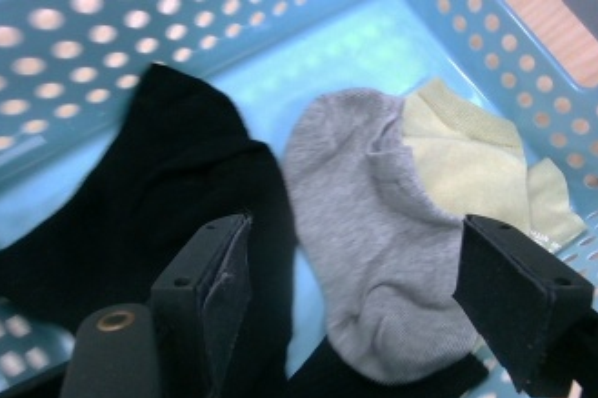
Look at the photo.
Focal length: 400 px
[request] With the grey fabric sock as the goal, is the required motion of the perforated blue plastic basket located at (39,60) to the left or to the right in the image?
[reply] right
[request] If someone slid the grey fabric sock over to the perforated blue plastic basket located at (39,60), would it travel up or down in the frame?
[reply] up
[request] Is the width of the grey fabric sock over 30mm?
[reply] yes
